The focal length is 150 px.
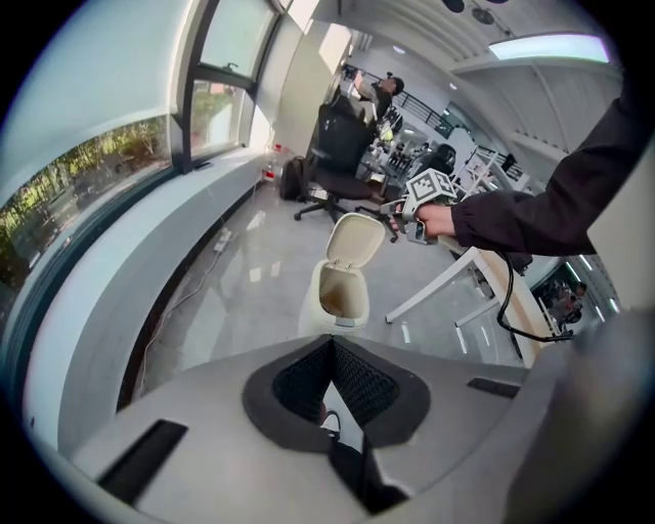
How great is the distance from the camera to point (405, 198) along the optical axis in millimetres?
333

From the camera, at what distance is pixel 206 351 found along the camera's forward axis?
21.35 inches

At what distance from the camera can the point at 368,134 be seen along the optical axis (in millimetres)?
1308

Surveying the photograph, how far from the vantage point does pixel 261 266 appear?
95.0 centimetres

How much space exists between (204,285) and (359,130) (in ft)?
5.774

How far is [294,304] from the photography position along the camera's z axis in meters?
0.866

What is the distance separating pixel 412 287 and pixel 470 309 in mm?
1012

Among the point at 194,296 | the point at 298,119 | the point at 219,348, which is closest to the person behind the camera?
the point at 219,348

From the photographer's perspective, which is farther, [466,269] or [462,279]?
[462,279]

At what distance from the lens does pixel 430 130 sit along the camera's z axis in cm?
419.6

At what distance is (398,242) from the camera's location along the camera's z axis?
1820 millimetres

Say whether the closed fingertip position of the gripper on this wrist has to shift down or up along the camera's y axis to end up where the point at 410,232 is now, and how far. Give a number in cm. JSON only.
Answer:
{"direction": "up", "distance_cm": 12.0}

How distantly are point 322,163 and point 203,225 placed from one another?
1129 millimetres

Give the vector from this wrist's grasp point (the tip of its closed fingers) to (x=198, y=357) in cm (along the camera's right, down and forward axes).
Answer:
(-59.7, 38.4, 39.8)

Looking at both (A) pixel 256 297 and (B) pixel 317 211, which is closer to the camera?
(A) pixel 256 297

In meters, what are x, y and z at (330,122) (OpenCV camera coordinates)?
(0.011, -1.188, 1.068)

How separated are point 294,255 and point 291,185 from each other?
83.2cm

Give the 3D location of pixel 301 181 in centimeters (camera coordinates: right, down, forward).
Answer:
(-28.0, -81.4, 147.7)

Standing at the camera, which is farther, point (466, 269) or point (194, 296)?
point (194, 296)

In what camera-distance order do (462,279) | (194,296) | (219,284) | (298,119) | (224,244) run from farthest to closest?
(462,279), (298,119), (224,244), (219,284), (194,296)

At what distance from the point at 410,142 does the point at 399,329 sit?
21.896 feet

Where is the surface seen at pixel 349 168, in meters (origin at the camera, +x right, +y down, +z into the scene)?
(0.212, -0.950, 1.446)

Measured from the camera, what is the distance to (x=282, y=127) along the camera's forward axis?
121.7cm

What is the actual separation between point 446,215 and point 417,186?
0.089 metres

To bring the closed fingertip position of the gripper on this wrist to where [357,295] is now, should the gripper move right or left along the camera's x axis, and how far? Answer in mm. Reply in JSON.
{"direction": "right", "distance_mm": 111}

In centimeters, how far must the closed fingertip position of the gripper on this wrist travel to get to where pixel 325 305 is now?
71.9

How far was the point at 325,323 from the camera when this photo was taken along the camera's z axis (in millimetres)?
467
